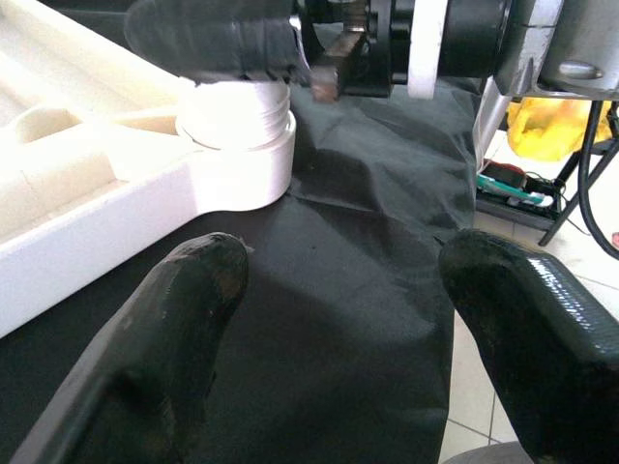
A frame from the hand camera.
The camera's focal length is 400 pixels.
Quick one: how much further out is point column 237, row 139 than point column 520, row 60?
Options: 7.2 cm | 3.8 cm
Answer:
7.2 cm
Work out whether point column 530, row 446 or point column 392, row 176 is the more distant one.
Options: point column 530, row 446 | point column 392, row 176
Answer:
point column 392, row 176
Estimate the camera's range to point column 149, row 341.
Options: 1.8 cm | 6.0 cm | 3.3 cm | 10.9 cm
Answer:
6.0 cm
